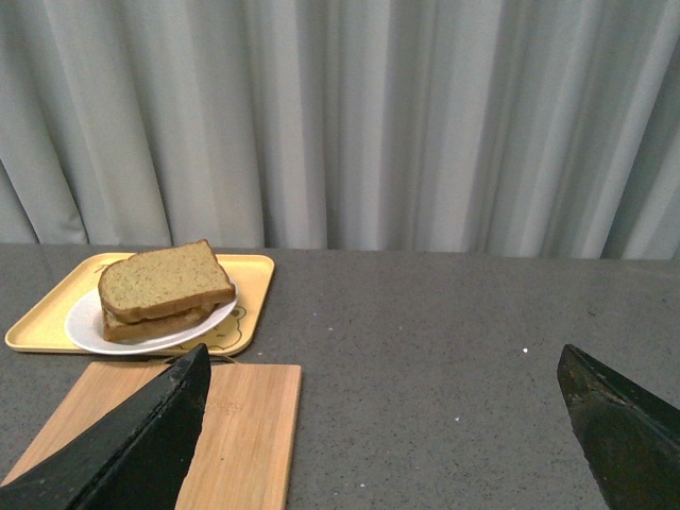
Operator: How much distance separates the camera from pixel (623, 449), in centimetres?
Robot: About 7.9cm.
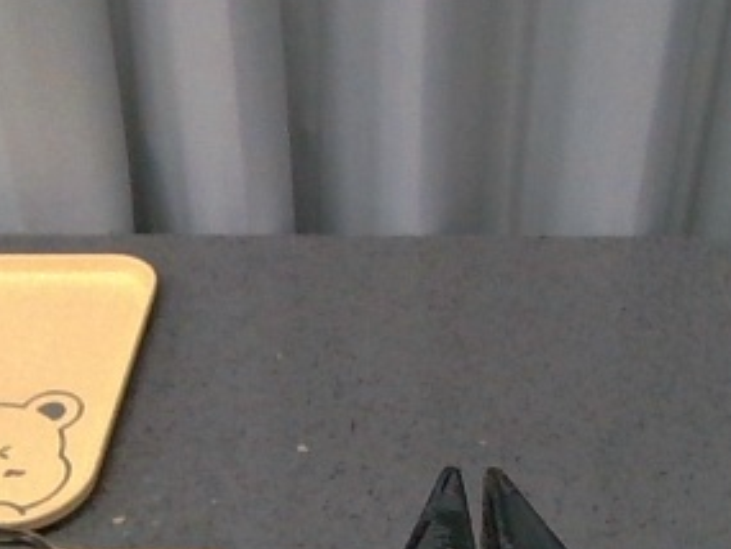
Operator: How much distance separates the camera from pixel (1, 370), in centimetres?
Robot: About 56.6cm.
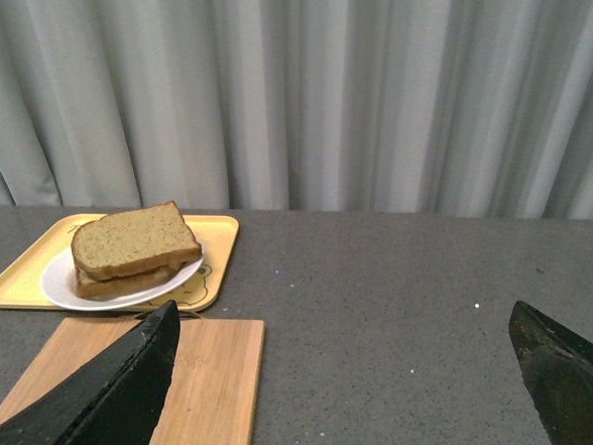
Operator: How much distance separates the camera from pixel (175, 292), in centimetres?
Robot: About 53.9cm.
